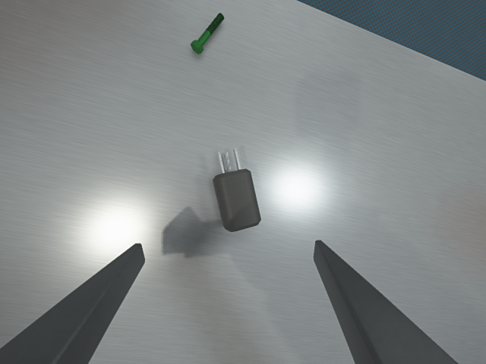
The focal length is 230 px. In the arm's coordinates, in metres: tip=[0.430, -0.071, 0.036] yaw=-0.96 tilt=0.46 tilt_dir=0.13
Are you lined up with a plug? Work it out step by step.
Plug: pixel (236, 196)
Spot straight below the gripper: (216, 227)
Gap right in the image ≈ 0.013 m
Gap up in the image ≈ 0.027 m
Image right, in the arm's axes = (cos(yaw), sin(yaw)) = (cos(-0.96), sin(-0.96)) = (0.574, -0.819)
Image up, in the arm's axes = (-sin(yaw), cos(yaw)) = (0.819, 0.574)
Move = gap right * image right + gap up * image up = 0.013 * (0.574, -0.819) + 0.027 * (0.819, 0.574) = (0.030, 0.005) m
New position = tip + move = (0.430, -0.071) + (0.030, 0.005) = (0.460, -0.066) m
Length of the move = sqrt(0.030^2 + 0.005^2) = 0.030 m
Lined up (within 0.02 m)? 0.030 >= 0.02, so no
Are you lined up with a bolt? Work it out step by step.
Bolt: pixel (206, 34)
Spot straight below the gripper: (216, 227)
Gap right in the image ≈ -0.005 m
Gap up in the image ≈ 0.156 m
Image right, in the arm's axes = (cos(yaw), sin(yaw)) = (cos(-0.96), sin(-0.96)) = (0.574, -0.819)
Image up, in the arm's axes = (-sin(yaw), cos(yaw)) = (0.819, 0.574)
Move = gap right * image right + gap up * image up = -0.005 * (0.574, -0.819) + 0.156 * (0.819, 0.574) = (0.125, 0.094) m
New position = tip + move = (0.430, -0.071) + (0.125, 0.094) = (0.555, 0.023) m
Length of the move = sqrt(0.125^2 + 0.094^2) = 0.156 m
Lined up (within 0.02 m)? 0.156 >= 0.02, so no
